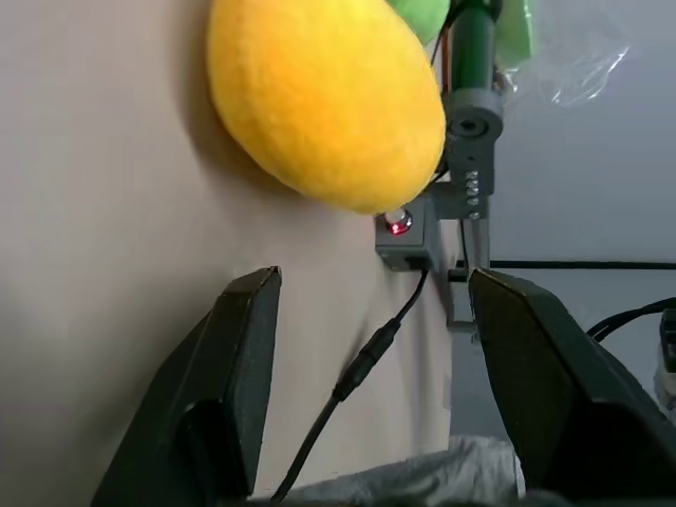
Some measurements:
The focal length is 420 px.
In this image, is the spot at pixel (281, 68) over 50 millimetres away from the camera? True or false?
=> True
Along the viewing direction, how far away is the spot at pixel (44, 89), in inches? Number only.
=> 2.8
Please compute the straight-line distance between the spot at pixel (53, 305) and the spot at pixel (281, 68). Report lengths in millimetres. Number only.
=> 63
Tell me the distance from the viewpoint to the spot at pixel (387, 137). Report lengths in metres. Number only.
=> 0.103
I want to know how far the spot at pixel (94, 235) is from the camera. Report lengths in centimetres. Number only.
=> 7.8
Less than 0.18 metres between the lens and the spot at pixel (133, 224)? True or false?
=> True
